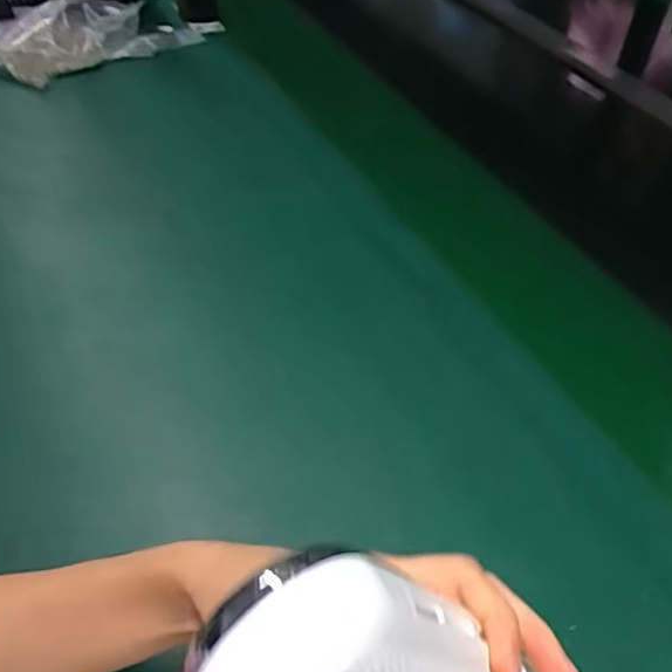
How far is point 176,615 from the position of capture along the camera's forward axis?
28.7 cm

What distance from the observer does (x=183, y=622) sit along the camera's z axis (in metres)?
0.287

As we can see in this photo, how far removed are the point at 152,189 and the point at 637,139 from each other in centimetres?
143.6

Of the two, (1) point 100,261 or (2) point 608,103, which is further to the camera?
(2) point 608,103

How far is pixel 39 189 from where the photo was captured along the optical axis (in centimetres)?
63.3

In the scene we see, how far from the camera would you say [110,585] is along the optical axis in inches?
11.62

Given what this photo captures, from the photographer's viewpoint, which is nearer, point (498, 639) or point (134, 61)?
point (498, 639)

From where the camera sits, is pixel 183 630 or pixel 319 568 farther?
pixel 183 630

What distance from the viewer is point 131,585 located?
29.0 cm

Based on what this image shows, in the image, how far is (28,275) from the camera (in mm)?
561

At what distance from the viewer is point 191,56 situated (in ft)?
2.646

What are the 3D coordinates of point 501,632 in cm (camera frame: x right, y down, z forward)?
(5.5, 9.8, 21.7)

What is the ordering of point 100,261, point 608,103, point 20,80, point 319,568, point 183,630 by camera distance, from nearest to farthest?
point 319,568 < point 183,630 < point 100,261 < point 20,80 < point 608,103

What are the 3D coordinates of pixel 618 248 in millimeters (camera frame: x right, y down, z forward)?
(827, -254, 1944)

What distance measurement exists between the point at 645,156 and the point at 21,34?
1.481 metres

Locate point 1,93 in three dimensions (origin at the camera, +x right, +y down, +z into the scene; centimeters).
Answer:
(-35.0, -25.5, 74.4)

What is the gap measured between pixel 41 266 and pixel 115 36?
368 millimetres

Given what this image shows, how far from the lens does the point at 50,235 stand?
0.595m

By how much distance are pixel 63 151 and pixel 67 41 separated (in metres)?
0.189

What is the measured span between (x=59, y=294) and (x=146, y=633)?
32.5 centimetres

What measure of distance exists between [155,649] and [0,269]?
0.381m

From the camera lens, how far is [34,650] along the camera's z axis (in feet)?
0.988

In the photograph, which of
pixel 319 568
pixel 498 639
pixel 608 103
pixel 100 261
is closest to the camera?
pixel 319 568
